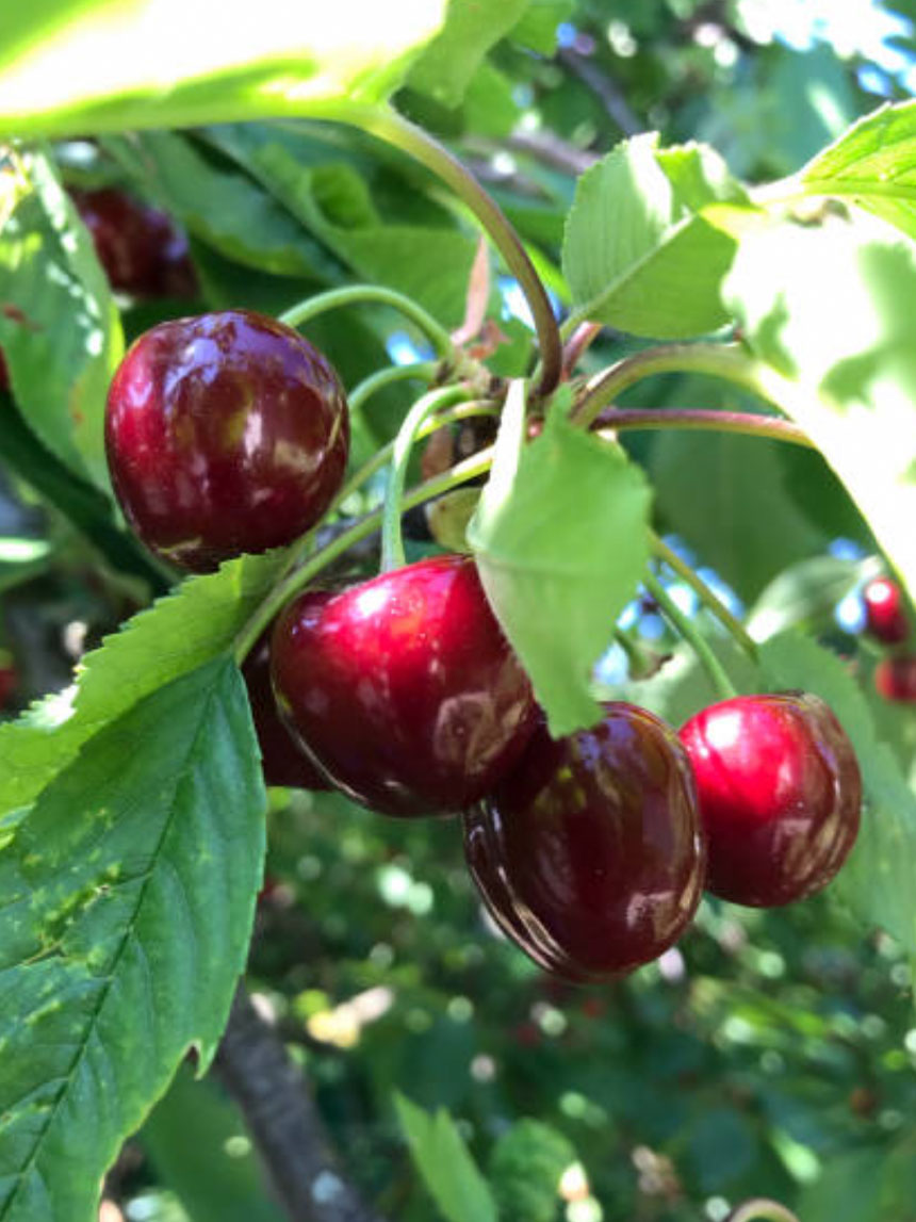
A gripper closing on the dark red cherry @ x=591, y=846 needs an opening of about 2.3 cm.
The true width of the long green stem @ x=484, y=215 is 0.2 cm.
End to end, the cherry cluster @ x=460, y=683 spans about 8.1 cm.
